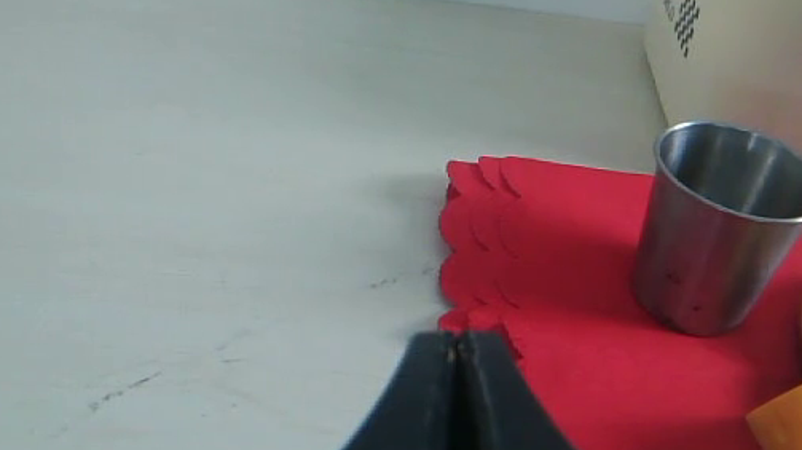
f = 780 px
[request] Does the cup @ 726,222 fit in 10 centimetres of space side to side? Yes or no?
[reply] yes
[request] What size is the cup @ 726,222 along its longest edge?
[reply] That's around 9.7 centimetres.
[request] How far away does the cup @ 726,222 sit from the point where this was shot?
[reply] 31.7 centimetres from the camera.
